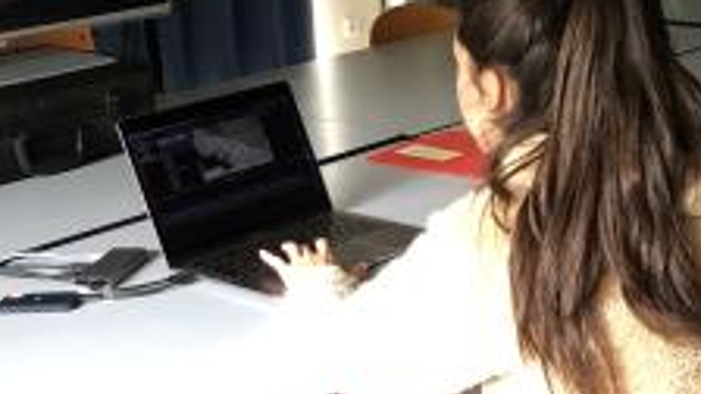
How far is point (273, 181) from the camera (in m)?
1.858
